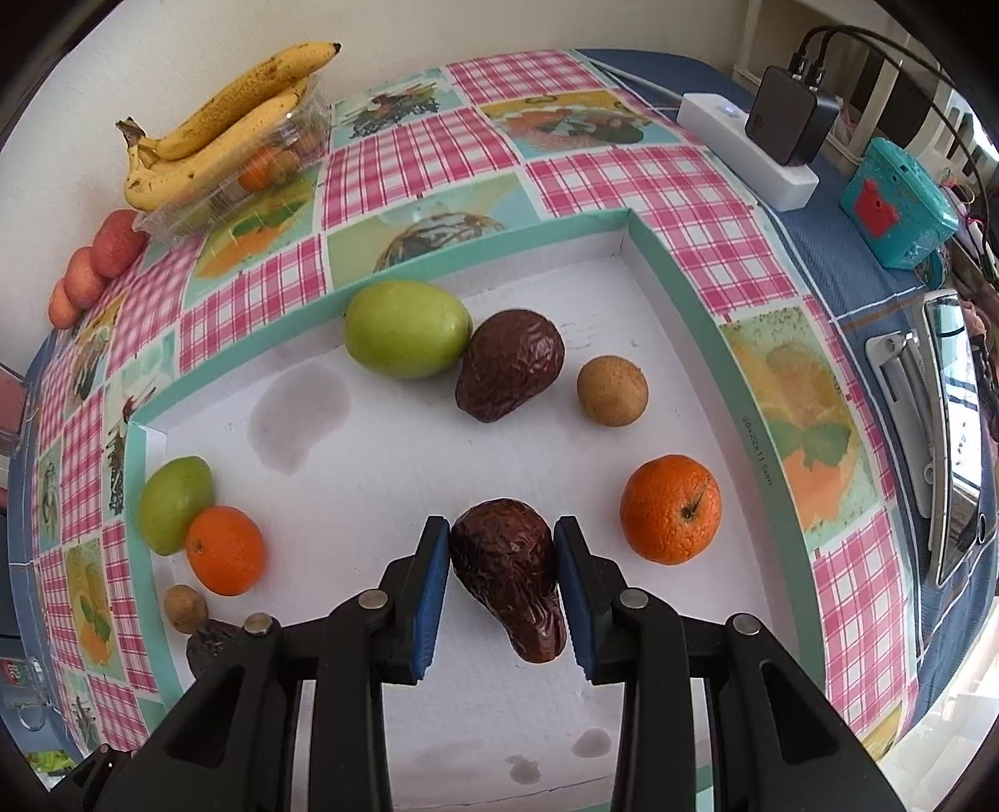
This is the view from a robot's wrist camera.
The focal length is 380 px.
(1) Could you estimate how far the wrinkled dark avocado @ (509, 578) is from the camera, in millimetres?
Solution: about 103 mm
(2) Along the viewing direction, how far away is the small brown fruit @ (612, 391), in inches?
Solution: about 5.0 in
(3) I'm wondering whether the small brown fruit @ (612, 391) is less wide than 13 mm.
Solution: no
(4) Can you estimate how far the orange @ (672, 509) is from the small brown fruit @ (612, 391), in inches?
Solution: about 1.8 in
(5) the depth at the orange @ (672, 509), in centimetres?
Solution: about 10.7 cm
